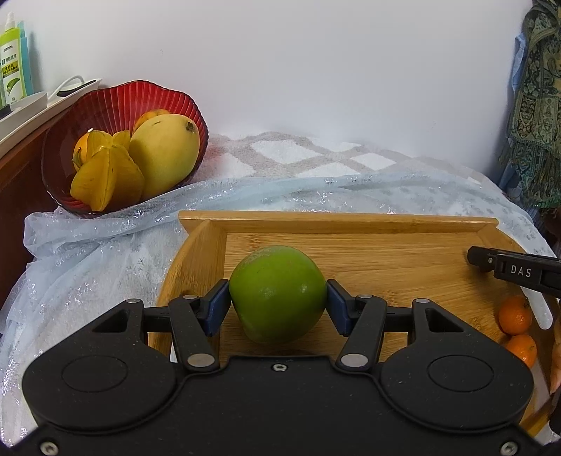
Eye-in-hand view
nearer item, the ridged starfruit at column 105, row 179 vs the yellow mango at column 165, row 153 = ridged starfruit
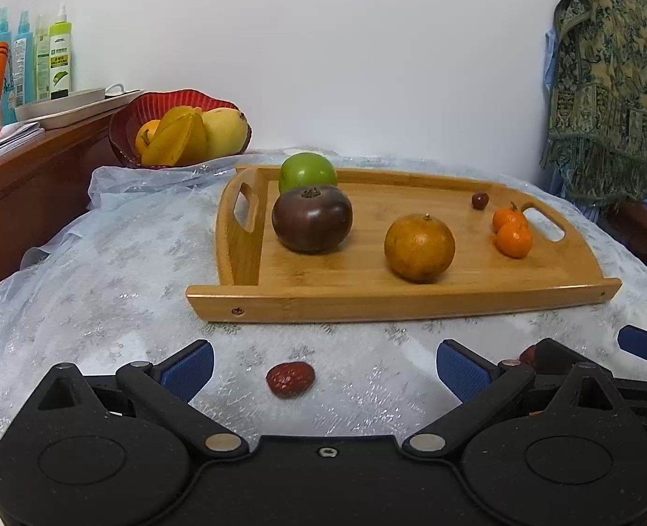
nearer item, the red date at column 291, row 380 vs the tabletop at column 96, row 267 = red date
